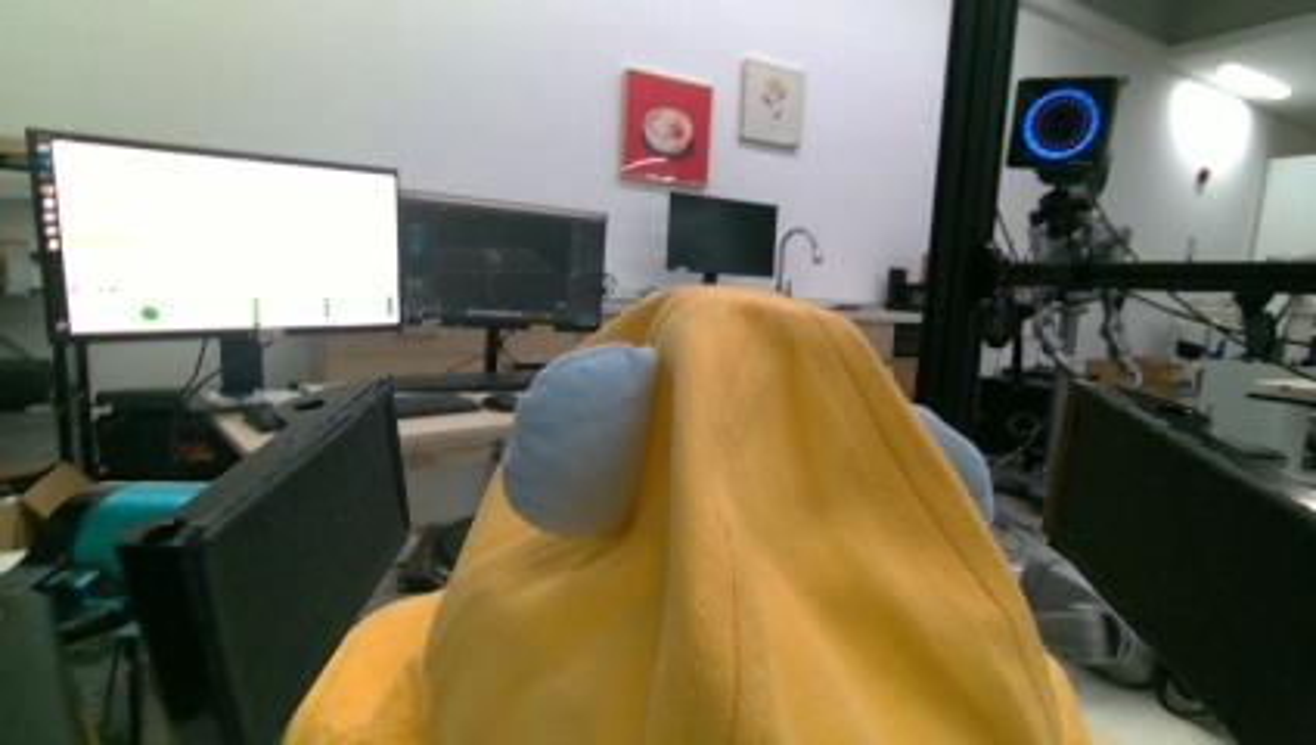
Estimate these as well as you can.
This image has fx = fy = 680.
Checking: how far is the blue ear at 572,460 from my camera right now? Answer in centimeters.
12.7
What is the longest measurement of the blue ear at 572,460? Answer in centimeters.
3.6
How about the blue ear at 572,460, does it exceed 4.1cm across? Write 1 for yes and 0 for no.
0
